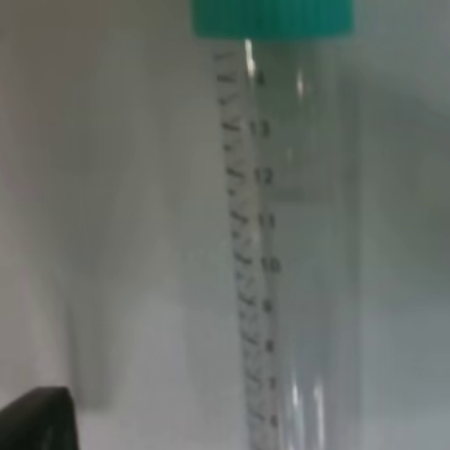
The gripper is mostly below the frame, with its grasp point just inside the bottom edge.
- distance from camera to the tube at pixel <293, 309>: 12 centimetres
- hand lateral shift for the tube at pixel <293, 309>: left by 1 centimetre
